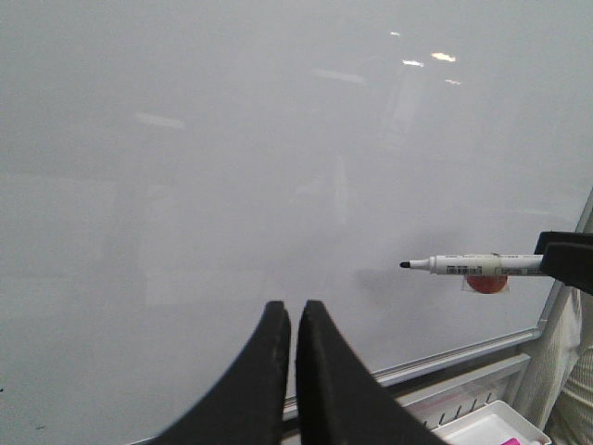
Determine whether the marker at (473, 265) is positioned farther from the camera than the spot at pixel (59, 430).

yes

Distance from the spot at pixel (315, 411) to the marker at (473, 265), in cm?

around 28.4 centimeters

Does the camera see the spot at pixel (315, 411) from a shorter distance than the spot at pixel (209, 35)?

yes

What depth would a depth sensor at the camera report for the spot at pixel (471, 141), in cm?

around 41.5 centimeters

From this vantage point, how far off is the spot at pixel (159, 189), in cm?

around 25.3 centimeters

